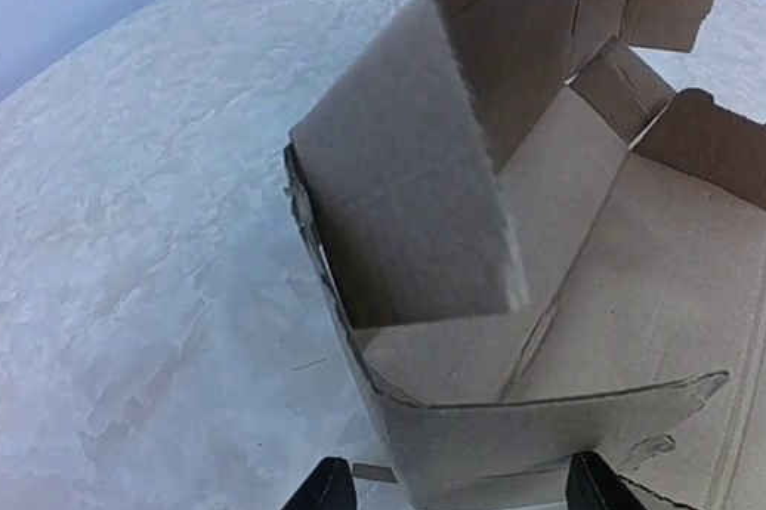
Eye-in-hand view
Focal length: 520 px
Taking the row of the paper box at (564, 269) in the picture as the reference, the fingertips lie below it.
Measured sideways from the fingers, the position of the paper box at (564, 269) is 5 cm to the right.
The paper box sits 21 cm from the camera.
